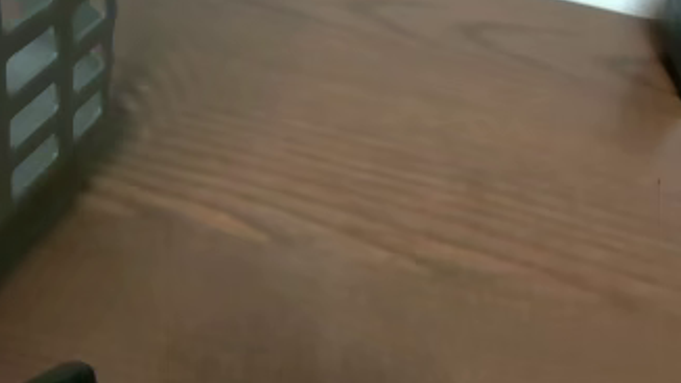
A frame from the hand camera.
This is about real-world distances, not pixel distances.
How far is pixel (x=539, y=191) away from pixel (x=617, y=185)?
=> 5.2 cm.
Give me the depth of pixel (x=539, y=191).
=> 36.9 cm.
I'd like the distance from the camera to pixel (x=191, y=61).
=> 41.6 cm.
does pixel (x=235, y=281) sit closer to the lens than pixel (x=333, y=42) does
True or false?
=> True.
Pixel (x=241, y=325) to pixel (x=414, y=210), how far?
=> 10.9 cm.
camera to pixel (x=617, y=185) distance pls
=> 38.1 cm.
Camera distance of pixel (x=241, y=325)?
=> 28.0 cm.
